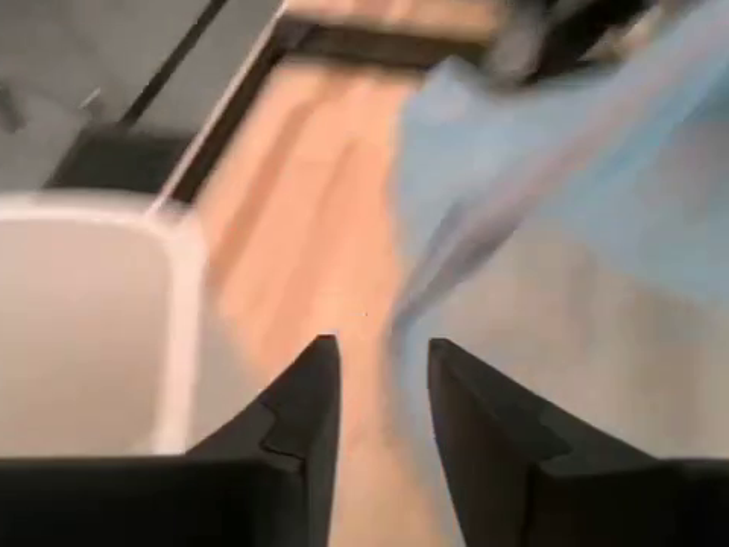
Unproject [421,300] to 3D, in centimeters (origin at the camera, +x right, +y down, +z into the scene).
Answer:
(5.5, 2.6, 47.9)

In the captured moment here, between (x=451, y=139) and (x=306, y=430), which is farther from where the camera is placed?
(x=451, y=139)

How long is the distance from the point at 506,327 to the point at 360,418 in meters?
0.159

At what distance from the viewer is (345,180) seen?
21.97 inches

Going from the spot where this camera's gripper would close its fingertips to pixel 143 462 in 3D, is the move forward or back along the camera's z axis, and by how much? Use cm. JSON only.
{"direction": "back", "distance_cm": 7.5}

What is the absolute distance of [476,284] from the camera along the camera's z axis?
485 mm

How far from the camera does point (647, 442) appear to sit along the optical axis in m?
0.405

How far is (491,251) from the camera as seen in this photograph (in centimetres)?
50.1

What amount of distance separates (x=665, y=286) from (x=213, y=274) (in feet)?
1.454

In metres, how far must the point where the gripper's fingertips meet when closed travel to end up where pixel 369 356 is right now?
0.349

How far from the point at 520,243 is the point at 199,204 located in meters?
0.350

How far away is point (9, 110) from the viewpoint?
1.790 meters

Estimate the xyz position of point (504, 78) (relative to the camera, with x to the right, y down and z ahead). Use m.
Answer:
(0.169, -0.235, 0.598)

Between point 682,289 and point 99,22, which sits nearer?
point 682,289

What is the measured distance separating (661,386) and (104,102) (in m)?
1.969

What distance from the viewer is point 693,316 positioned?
17.94 inches

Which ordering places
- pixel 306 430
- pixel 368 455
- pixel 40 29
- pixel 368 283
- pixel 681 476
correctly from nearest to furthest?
1. pixel 681 476
2. pixel 306 430
3. pixel 368 455
4. pixel 368 283
5. pixel 40 29

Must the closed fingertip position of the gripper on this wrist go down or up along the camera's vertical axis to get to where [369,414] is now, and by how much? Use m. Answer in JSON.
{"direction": "down", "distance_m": 0.103}

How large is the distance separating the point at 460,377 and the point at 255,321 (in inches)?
16.15

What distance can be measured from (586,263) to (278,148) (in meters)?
0.364

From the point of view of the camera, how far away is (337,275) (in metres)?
0.497

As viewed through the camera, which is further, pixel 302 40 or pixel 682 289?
pixel 302 40

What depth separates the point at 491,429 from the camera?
7.3 centimetres

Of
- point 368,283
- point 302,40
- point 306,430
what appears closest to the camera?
point 306,430

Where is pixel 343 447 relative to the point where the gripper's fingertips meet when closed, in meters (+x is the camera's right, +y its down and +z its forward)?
(-0.024, 0.128, 0.305)

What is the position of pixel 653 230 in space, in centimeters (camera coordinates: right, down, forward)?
(29.1, -4.3, 50.2)

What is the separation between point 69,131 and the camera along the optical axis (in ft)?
5.625
